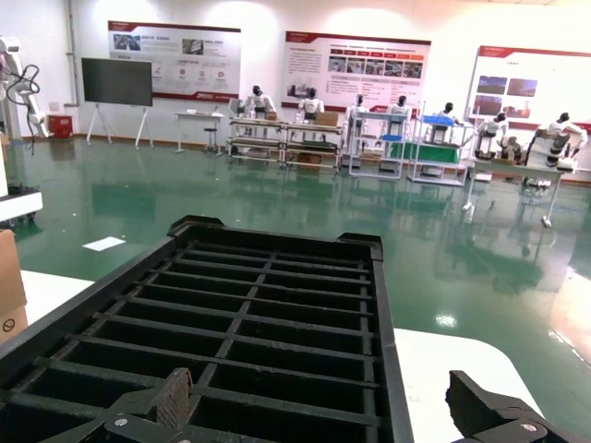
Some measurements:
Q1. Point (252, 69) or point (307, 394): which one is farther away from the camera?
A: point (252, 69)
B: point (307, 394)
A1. A: point (252, 69)

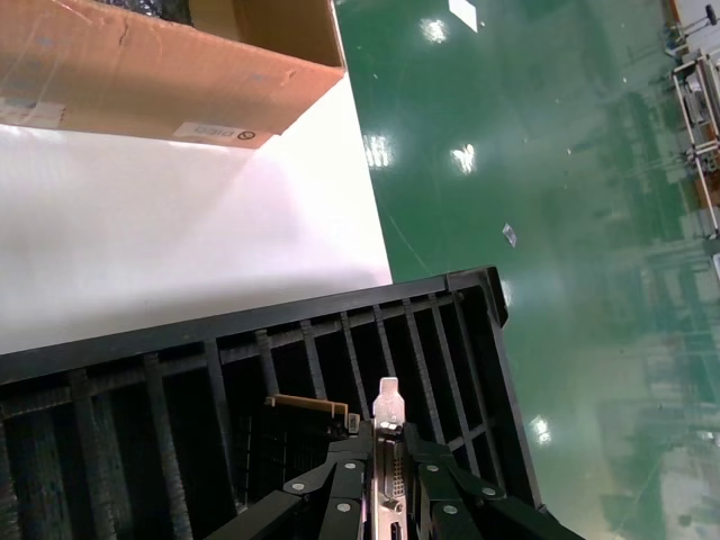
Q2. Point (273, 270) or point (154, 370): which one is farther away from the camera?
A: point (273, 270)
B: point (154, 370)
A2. A: point (273, 270)

